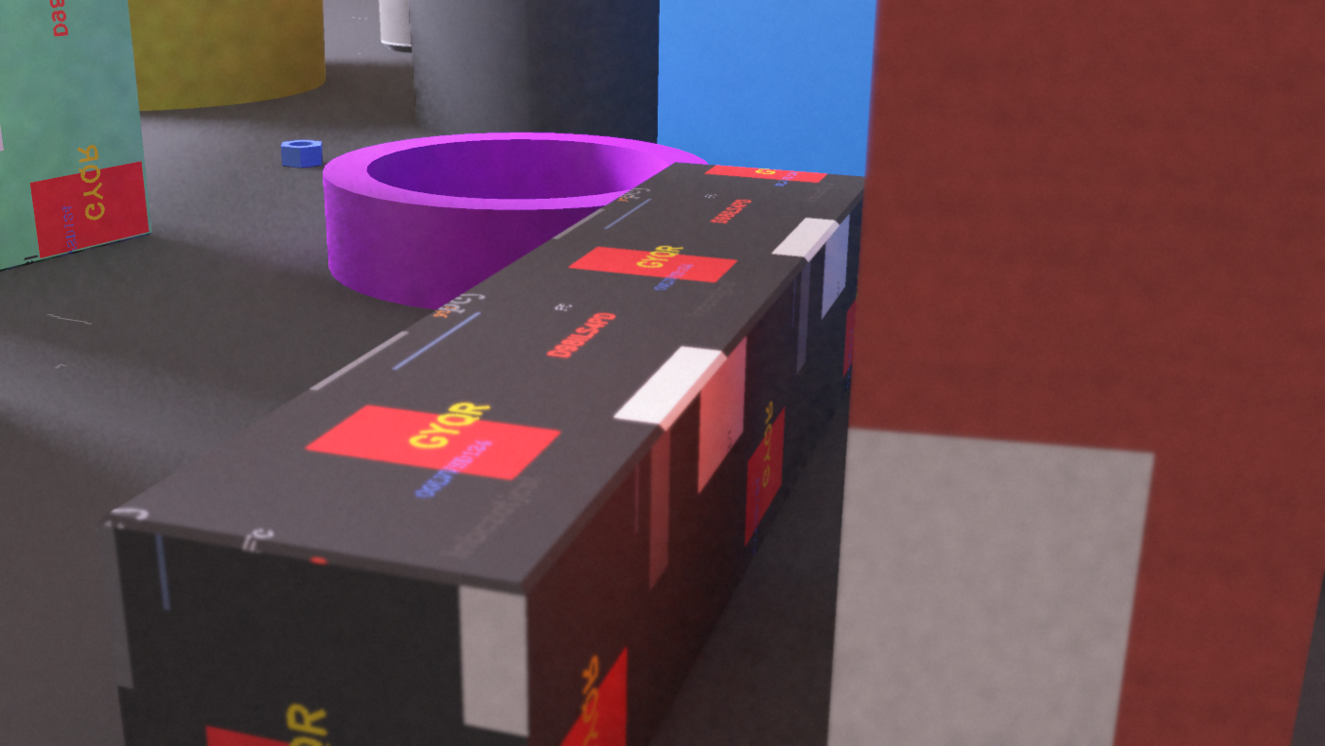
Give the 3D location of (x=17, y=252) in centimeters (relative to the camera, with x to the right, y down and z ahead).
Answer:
(-15.8, -3.0, 34.9)

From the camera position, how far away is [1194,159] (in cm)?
9.3

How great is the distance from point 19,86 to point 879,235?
302 mm

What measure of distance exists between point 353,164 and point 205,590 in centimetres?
24.3

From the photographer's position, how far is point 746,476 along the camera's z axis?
0.196 m

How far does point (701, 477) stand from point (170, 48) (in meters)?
0.468

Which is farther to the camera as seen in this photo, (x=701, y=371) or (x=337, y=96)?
(x=337, y=96)

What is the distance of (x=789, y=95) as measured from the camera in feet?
1.202

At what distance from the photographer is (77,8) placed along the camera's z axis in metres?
0.350

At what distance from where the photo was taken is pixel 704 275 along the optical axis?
21.0cm

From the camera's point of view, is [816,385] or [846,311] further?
[846,311]

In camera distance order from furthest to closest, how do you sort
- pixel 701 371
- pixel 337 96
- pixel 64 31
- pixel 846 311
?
pixel 337 96 → pixel 64 31 → pixel 846 311 → pixel 701 371

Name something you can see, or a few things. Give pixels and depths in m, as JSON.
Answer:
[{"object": "nut", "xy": [302, 153], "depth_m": 0.469}, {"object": "box", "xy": [504, 490], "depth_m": 0.136}]

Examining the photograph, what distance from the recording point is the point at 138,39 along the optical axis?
563mm

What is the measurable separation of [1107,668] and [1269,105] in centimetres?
4.2

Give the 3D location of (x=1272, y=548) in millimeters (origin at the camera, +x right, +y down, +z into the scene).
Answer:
(43, 12, 100)

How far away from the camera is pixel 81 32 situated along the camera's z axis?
1.157 feet

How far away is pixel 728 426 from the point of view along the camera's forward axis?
0.182 m
